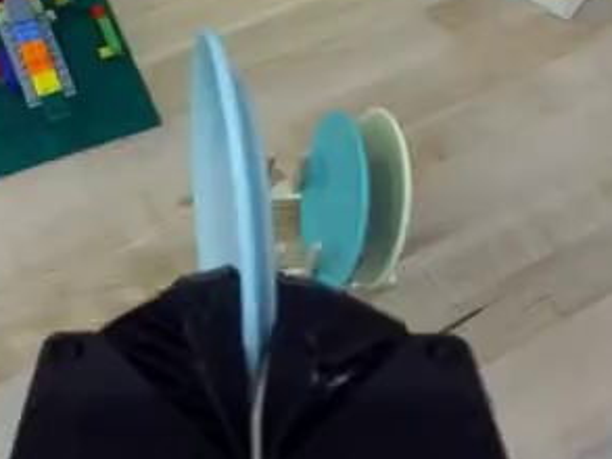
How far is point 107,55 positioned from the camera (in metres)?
0.571

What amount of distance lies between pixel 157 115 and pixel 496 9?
0.991 ft

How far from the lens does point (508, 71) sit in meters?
0.632

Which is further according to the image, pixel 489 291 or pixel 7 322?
pixel 489 291

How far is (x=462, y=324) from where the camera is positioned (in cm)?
53.7

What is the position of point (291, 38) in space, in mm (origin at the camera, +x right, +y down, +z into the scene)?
(-13, -153, 615)

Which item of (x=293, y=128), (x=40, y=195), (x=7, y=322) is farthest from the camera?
(x=293, y=128)

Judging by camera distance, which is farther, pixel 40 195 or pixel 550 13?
pixel 550 13

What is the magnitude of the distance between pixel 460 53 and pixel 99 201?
12.37 inches

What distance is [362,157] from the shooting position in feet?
1.442

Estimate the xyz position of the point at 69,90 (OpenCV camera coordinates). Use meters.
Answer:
(-0.155, -0.091, 0.491)

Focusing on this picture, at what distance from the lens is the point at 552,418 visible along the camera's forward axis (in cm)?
51.9

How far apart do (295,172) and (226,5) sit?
0.526ft

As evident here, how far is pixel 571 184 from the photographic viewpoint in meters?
0.597

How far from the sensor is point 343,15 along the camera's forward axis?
2.070 feet

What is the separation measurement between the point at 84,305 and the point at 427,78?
0.320 m

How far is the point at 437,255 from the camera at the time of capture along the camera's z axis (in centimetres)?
55.5

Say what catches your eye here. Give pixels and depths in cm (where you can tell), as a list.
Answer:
- dish rack [289, 226]: 54.5 cm
- light blue plate [228, 201]
- teal plate [333, 199]: 48.1 cm
